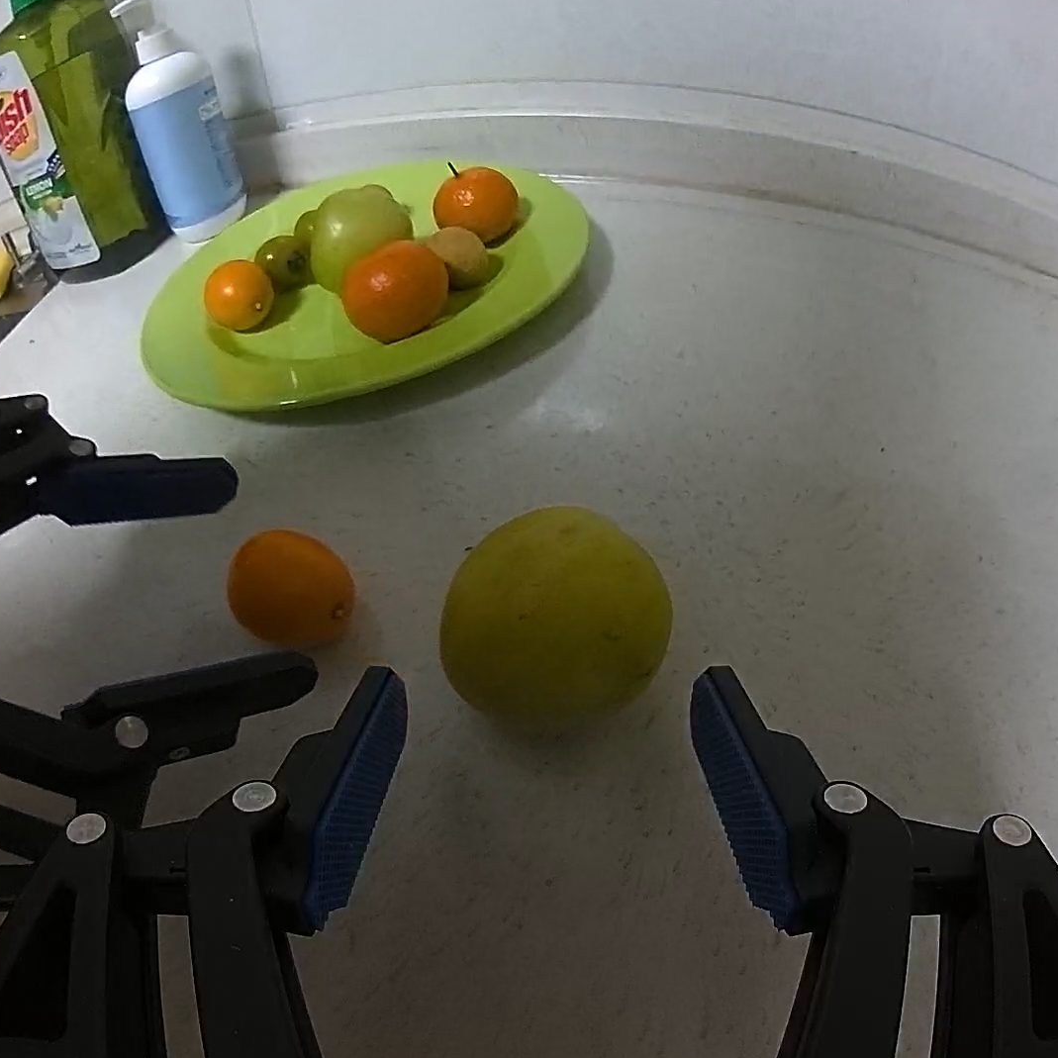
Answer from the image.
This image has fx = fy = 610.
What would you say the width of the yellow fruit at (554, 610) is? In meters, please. ~0.051 meters
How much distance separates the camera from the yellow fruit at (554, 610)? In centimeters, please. ~11.7 centimeters
